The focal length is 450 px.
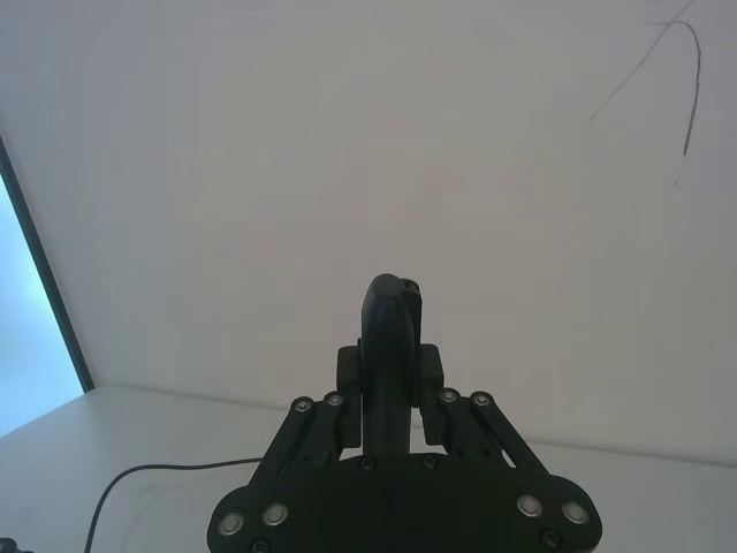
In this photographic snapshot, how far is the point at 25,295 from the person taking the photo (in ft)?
2.684

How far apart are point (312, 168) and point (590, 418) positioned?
1.415 feet

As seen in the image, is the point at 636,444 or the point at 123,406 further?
the point at 123,406

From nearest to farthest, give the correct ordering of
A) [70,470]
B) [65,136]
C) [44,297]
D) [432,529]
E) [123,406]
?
[432,529]
[70,470]
[65,136]
[123,406]
[44,297]

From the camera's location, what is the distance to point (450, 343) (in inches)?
21.55

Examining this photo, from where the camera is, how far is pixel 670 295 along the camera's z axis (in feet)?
1.424

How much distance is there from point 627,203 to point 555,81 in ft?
0.433

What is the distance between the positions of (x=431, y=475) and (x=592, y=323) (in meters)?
0.423

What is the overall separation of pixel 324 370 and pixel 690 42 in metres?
0.538

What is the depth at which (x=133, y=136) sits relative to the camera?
63.7 cm

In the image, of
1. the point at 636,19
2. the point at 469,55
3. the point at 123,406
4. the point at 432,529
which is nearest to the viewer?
the point at 432,529

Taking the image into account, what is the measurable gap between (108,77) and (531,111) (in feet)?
1.837

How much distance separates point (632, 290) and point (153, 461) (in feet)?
2.058

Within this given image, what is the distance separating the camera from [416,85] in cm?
46.2

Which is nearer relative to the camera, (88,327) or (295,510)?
(295,510)

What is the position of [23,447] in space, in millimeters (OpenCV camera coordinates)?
(-533, 263, 688)

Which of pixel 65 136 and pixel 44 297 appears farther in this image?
pixel 44 297

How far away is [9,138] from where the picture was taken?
742 millimetres

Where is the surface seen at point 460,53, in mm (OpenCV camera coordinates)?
(87, -216, 436)

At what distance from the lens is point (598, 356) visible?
1.579ft

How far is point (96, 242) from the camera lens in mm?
748

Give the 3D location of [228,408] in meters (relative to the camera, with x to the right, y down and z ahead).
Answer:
(-0.225, 0.209, 0.715)

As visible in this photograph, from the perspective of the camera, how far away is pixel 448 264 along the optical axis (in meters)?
0.512
